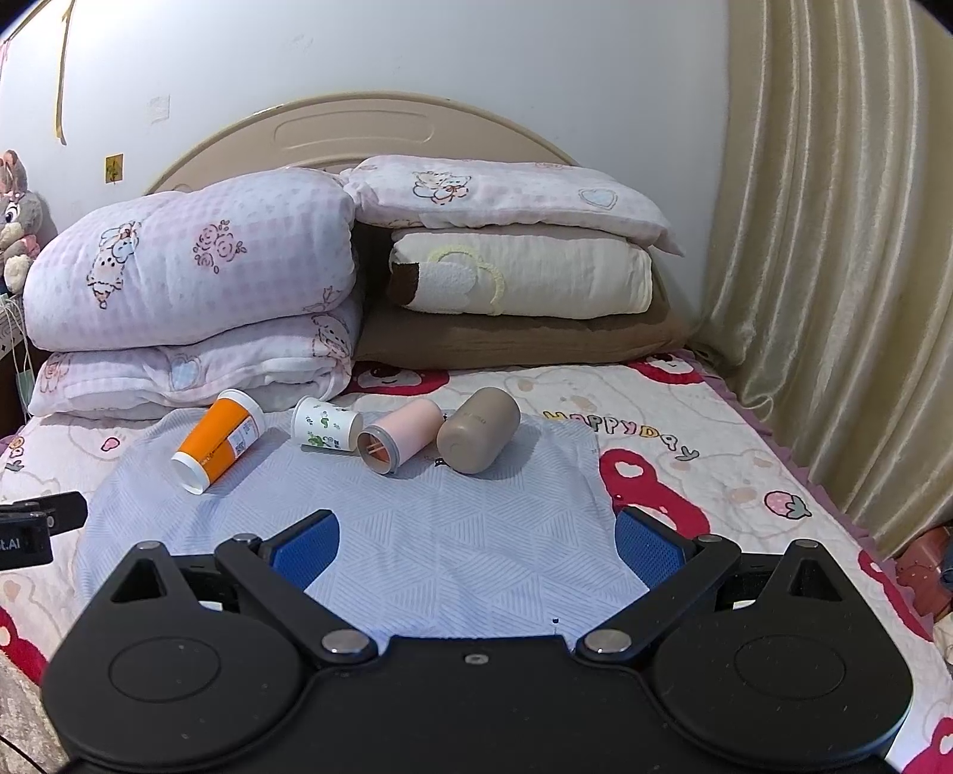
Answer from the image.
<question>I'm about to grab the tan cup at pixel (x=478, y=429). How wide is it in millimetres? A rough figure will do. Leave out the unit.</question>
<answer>74</answer>
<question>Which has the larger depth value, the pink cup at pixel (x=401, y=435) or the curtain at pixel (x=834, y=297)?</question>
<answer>curtain</answer>
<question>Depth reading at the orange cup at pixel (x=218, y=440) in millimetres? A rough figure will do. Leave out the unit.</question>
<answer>484</answer>
